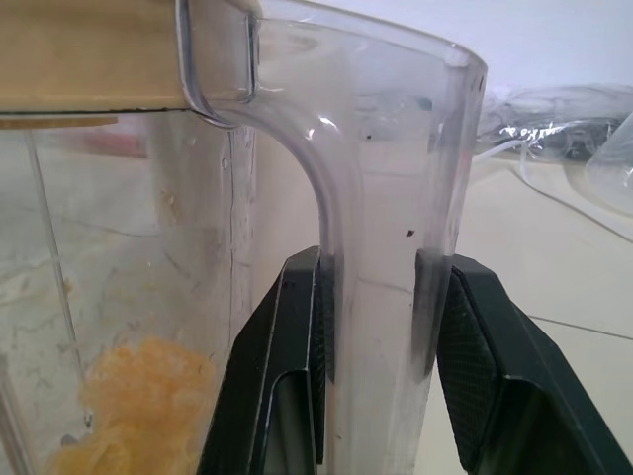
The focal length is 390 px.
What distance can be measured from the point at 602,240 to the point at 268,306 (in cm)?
34.8

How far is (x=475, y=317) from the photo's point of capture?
0.219ft

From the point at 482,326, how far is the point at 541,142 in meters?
0.46

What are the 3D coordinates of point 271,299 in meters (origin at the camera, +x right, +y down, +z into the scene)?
(-0.007, 0.011, 0.071)

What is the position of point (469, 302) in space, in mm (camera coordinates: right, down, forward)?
(28, 11, 70)

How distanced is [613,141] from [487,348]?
439mm

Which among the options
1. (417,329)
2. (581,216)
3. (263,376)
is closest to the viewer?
(263,376)

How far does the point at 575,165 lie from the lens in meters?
0.41

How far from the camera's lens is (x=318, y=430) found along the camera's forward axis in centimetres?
6.7

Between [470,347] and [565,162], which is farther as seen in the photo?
[565,162]

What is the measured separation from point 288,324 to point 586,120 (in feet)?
1.62

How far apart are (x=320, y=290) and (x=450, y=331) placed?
2.6 cm

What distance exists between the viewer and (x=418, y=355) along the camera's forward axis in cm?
8.7

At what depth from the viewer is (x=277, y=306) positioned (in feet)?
0.23

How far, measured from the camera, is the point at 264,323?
67 millimetres

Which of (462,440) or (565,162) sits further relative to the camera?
(565,162)

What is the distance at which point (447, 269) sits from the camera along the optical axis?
7.9 cm

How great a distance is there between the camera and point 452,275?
0.252 feet

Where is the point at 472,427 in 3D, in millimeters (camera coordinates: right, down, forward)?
(27, 32, 65)

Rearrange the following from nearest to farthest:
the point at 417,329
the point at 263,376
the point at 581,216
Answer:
1. the point at 263,376
2. the point at 417,329
3. the point at 581,216

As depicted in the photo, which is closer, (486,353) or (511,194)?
(486,353)

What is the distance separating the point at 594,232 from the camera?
327 mm

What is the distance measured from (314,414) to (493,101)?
1.615 ft
